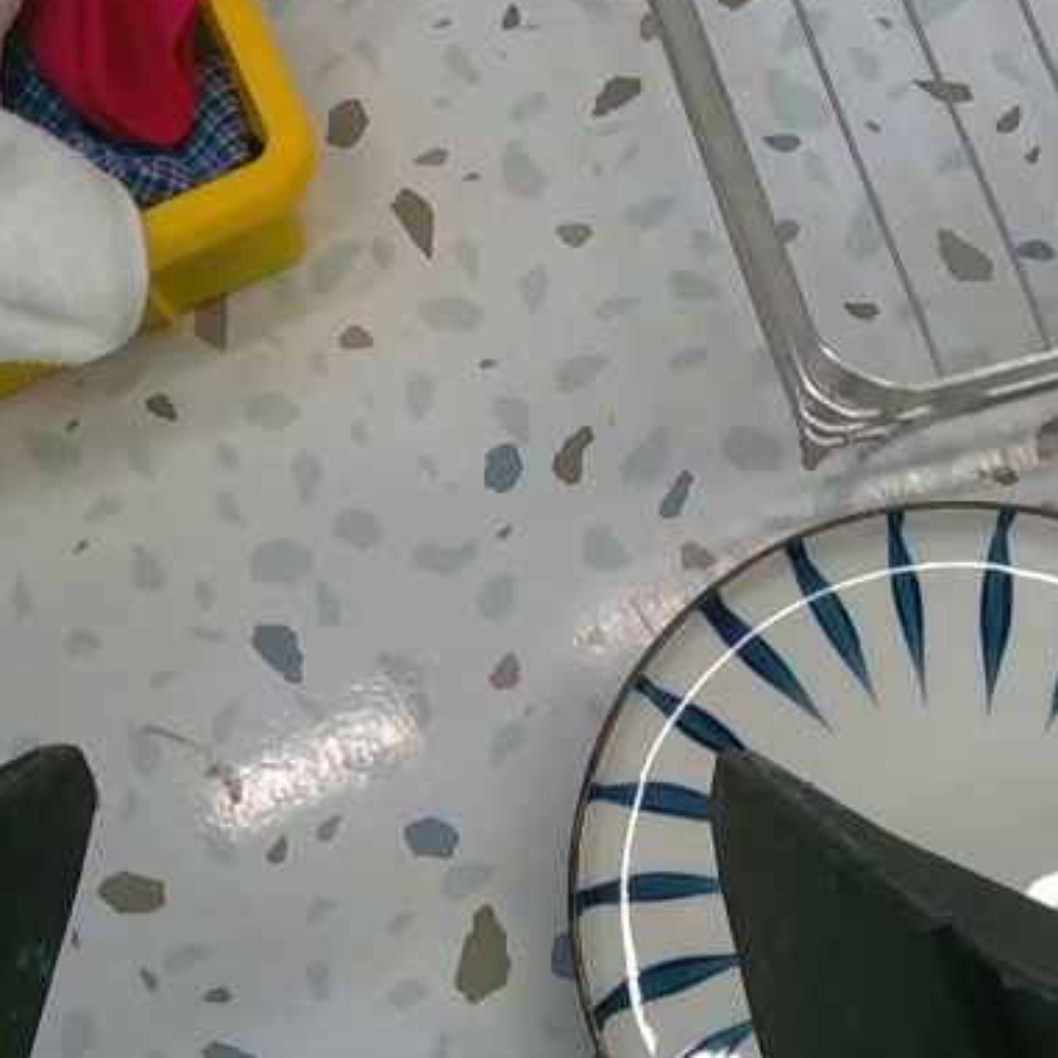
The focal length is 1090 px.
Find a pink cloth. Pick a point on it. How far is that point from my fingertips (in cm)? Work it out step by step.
Where the fingertips would meet: at (397, 770), depth ≈ 14.8 cm
Pink cloth: at (109, 18), depth ≈ 31.5 cm
Forward = object depth - fingertip depth = 31.5 - 14.8 = 16.7 cm
Right of the fingertips ≈ -9.4 cm
Down from the fingertips ≈ -19.2 cm
Total distance = √(forward² + right² + down²) = √(16.7² + (-9.4)² + (-19.2)²) = 27.1 cm
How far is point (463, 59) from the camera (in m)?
0.369
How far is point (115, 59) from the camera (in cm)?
31.8
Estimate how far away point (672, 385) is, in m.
0.338
